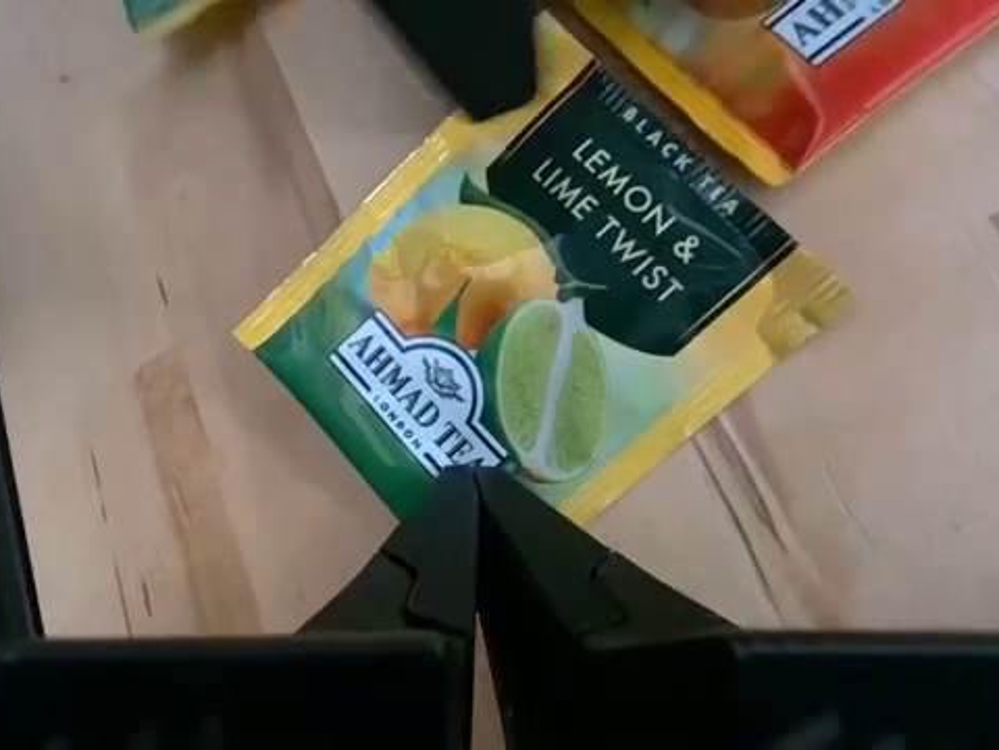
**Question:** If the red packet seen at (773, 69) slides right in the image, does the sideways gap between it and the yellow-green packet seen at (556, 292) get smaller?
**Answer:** no

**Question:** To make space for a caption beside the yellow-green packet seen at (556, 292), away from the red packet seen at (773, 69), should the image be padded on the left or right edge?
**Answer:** left

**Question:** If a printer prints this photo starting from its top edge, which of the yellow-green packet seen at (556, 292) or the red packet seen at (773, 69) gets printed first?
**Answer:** the red packet

